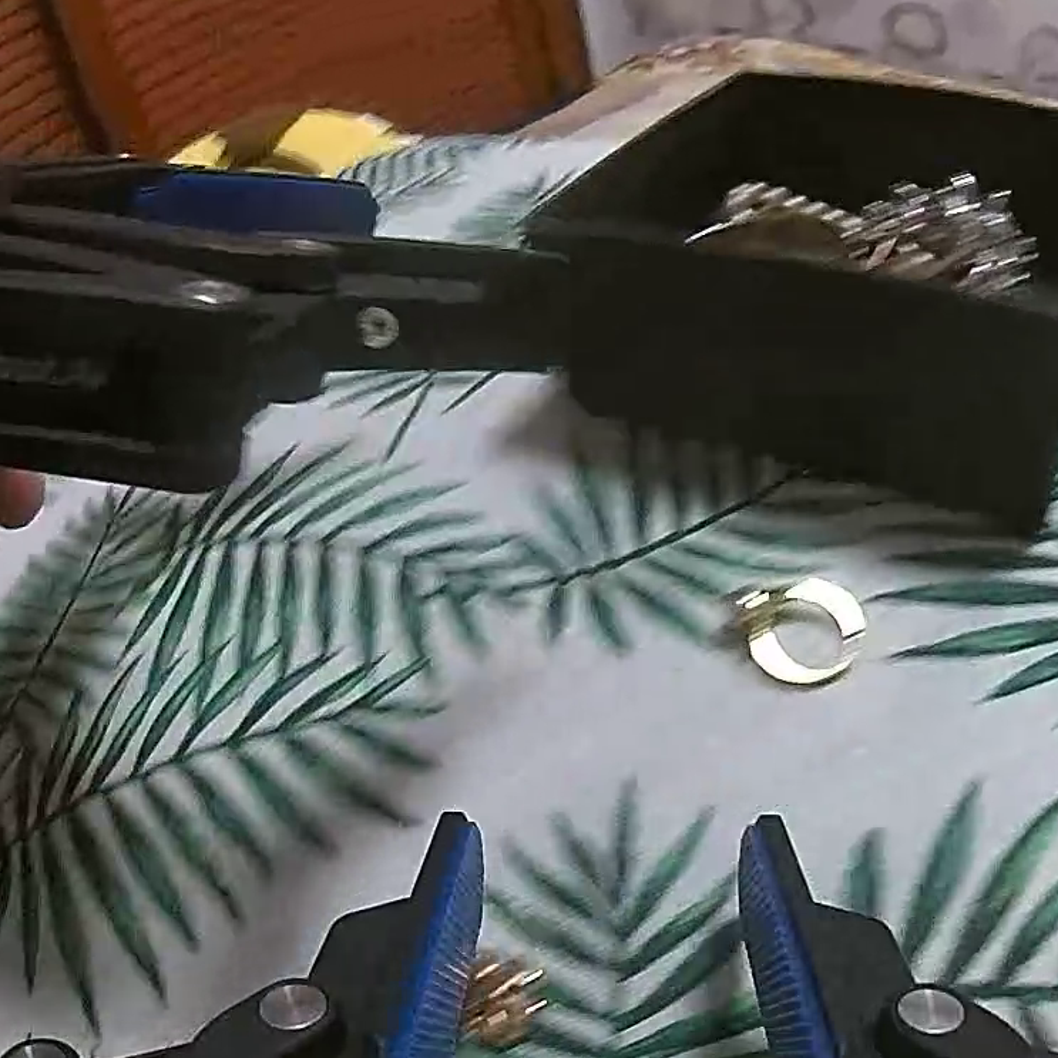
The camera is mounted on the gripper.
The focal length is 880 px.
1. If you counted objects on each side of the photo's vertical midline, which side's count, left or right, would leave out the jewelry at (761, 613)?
left
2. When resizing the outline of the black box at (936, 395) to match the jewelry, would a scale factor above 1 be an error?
yes
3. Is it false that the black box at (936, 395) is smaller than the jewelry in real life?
yes
